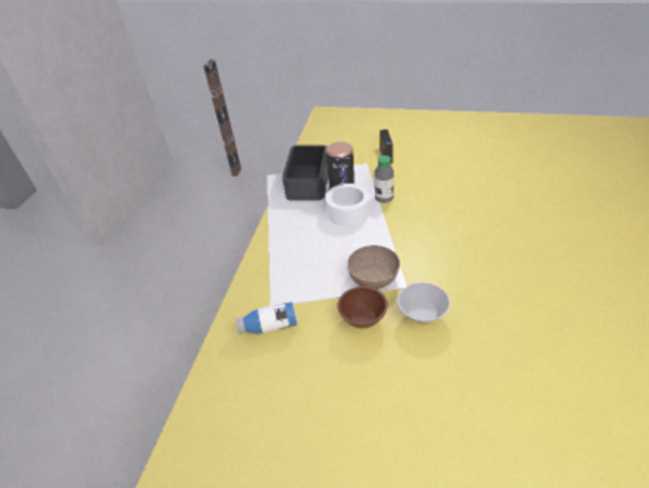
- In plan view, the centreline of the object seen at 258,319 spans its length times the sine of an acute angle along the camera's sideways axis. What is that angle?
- 82°
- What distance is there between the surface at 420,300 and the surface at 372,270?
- 0.126 m
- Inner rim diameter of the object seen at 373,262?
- 0.103 m
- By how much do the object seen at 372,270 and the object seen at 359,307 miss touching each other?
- 0.013 m
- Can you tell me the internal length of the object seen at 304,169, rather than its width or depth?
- 0.153 m
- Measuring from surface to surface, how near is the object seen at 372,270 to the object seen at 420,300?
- 0.036 m
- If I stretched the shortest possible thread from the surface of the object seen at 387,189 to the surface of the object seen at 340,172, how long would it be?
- 0.053 m
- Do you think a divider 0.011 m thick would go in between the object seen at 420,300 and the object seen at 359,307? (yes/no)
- yes
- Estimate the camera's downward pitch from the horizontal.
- 41°
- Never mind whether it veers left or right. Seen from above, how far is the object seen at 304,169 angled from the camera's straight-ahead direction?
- 10°
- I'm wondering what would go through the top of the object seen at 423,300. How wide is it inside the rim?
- 0.090 m
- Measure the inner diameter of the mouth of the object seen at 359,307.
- 0.083 m
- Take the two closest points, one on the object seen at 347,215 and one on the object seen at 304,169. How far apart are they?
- 0.037 m
